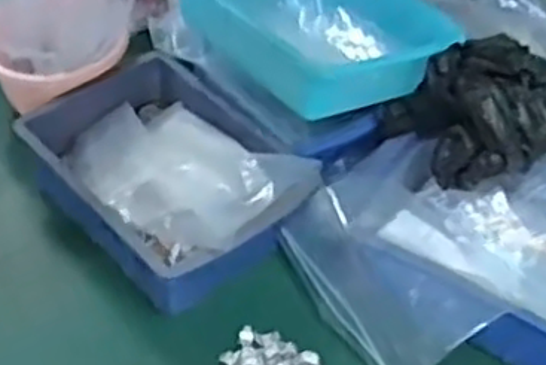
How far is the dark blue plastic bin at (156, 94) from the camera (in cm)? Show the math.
Opposite edges: (80, 89), (256, 265)
Actual span ≈ 22.4 cm
Span in pixels = sqrt((256 - 80)^2 + (265 - 89)^2) = 249 px
Focal length ≈ 930 px
Distance = focal length * actual span / span in pixels = 930 * 22.4 / 249 = 83.7 cm
